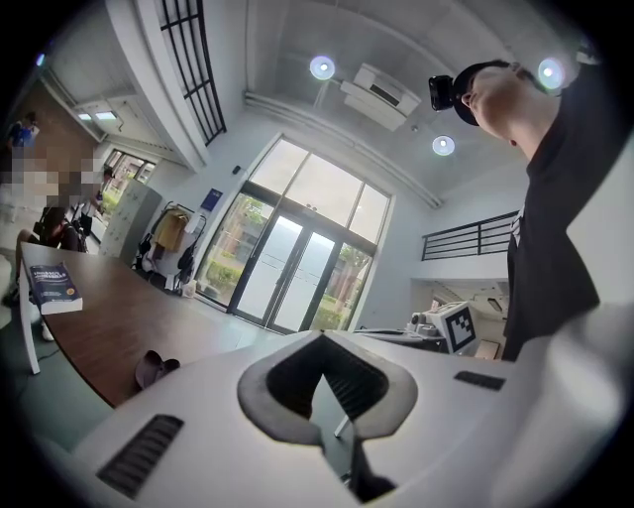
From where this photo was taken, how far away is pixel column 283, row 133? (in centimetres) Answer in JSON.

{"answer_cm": 330.5}

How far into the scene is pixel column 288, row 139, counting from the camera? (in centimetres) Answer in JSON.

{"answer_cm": 343.7}

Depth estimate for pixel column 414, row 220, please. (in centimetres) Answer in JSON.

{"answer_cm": 381.8}

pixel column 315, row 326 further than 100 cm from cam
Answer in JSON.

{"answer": true}

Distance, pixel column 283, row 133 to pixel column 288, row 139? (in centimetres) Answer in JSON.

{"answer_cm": 20.9}

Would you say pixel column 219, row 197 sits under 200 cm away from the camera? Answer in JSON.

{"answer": false}

